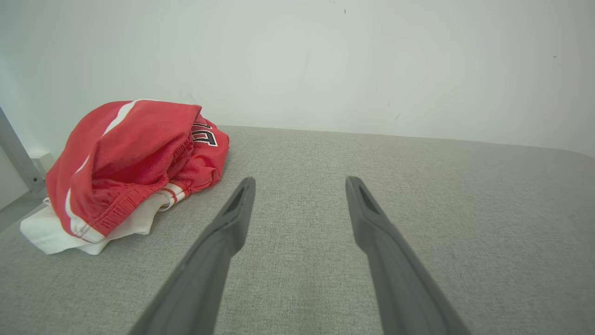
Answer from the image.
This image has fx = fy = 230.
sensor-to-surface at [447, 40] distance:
53 cm.
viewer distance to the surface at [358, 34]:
54 cm.
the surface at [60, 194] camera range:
19 cm.
